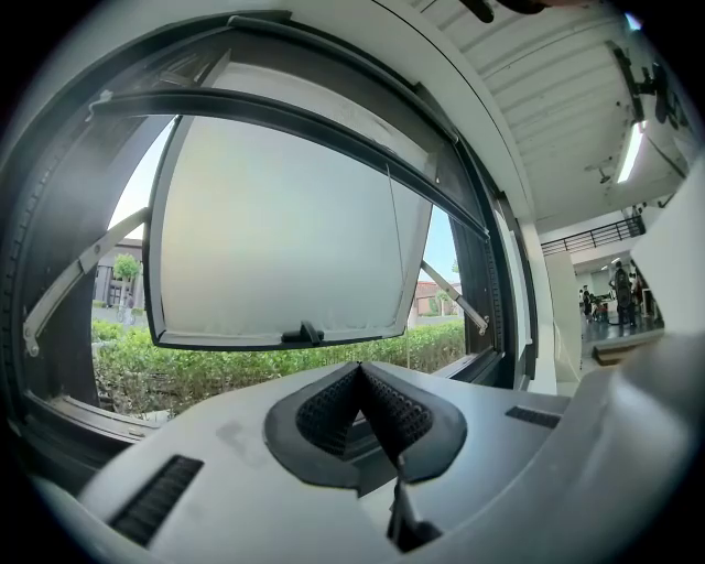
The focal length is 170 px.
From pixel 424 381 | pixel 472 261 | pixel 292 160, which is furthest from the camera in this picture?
pixel 472 261

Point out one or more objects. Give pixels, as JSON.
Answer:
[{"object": "cord", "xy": [396, 217]}, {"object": "bar", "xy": [286, 121]}]

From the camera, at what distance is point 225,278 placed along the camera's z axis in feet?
1.090

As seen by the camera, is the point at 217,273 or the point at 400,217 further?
the point at 400,217

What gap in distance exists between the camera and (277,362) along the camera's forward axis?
2.973ft

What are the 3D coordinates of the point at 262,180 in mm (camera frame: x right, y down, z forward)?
(-225, -240, 332)

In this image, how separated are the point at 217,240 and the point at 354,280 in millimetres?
383

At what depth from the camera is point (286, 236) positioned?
39.3cm

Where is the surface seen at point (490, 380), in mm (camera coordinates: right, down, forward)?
(324, 244, 302)

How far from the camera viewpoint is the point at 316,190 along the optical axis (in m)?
0.405

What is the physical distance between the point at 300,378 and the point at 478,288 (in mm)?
522

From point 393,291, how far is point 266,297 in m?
0.429

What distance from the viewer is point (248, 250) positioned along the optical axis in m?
0.351

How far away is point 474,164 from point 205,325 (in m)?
0.965

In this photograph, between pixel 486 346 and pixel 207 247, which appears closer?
pixel 207 247

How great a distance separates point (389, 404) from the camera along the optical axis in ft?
0.242

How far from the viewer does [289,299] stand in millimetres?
422

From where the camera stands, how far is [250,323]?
37.6 cm
